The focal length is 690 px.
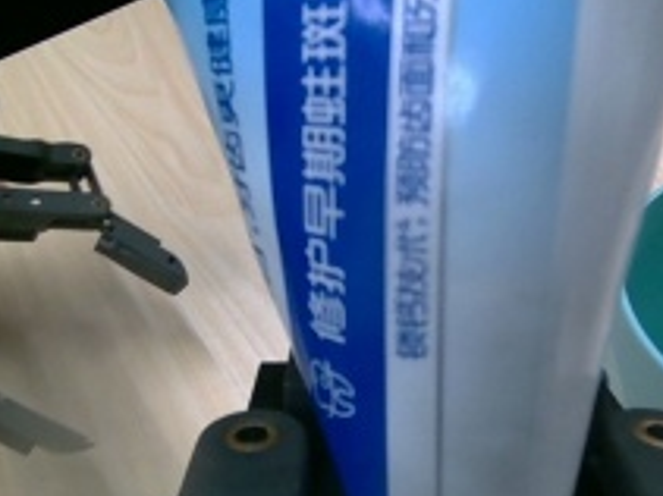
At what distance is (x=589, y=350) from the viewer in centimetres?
6.2

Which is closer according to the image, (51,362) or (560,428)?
(560,428)

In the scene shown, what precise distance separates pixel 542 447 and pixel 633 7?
4.0cm

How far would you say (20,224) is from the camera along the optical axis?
0.266m

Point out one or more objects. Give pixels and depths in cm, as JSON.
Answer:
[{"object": "tube", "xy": [463, 224], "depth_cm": 5.4}]

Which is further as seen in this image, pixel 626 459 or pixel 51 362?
pixel 51 362

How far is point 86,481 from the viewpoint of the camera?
10.72 inches

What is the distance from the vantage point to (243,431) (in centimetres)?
7.5

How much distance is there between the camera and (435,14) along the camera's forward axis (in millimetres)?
49

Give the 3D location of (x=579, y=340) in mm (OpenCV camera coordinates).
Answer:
(22, 8, 60)

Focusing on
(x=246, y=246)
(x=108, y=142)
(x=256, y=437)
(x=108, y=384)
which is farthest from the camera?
(x=108, y=142)

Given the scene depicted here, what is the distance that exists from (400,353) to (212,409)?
9.34 inches

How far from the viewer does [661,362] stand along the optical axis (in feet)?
0.515

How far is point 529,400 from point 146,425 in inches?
9.83

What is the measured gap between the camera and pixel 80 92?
1.464 ft

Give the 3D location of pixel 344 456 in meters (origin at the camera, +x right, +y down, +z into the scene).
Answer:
(0.001, 0.022, 0.070)

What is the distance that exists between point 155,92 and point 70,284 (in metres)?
0.146

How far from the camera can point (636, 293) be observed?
218 millimetres
